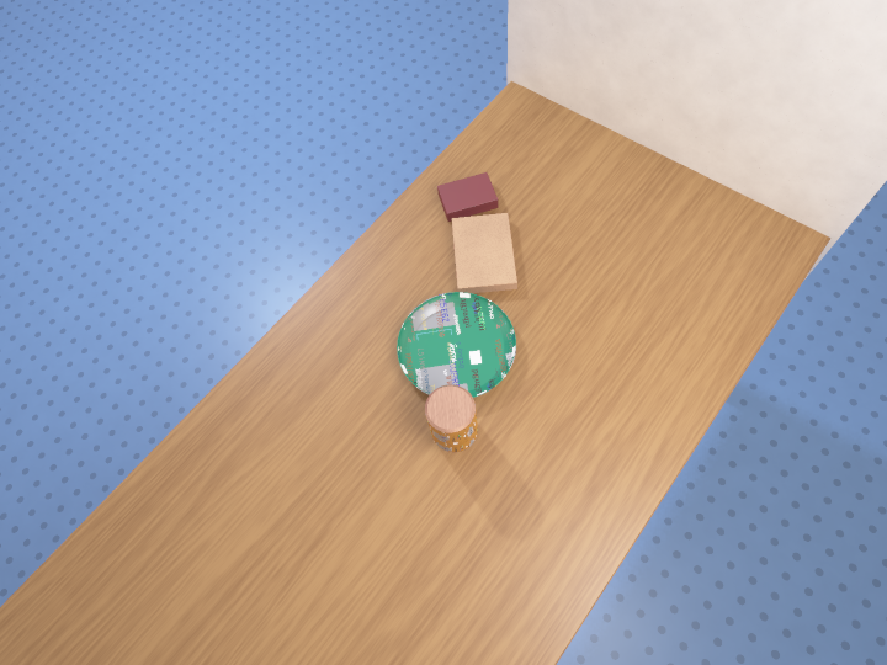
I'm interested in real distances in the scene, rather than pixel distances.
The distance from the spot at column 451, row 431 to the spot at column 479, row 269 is 337mm.
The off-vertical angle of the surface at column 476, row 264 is 90 degrees.
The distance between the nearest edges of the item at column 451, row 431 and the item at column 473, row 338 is 6mm.
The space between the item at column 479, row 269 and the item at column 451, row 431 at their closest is 212mm.
